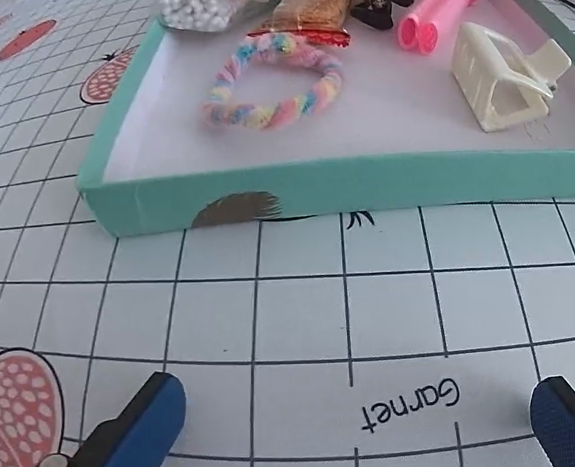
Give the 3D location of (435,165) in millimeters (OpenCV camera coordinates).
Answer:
(46, -22, 125)

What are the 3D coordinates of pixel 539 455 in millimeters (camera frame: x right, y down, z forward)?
(69, 64, 90)

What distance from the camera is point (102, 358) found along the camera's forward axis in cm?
12.6

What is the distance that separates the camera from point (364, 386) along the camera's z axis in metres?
0.112

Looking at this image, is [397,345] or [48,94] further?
[48,94]

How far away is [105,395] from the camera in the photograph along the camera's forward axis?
11.9 cm

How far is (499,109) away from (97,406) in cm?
19.0

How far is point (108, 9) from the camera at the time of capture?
0.314 meters

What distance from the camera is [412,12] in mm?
191

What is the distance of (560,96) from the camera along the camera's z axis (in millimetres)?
176

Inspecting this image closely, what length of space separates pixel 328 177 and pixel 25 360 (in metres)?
0.128

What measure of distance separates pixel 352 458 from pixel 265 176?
8.6cm

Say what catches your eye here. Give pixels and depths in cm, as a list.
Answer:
- gridded cloth worktop (415, 319): 12.2 cm

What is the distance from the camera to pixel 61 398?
0.390 feet

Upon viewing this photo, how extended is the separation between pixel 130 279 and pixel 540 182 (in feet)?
0.501

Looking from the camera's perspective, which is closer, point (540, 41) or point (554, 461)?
point (554, 461)

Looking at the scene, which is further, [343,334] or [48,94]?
[48,94]

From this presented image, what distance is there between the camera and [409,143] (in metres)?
0.162
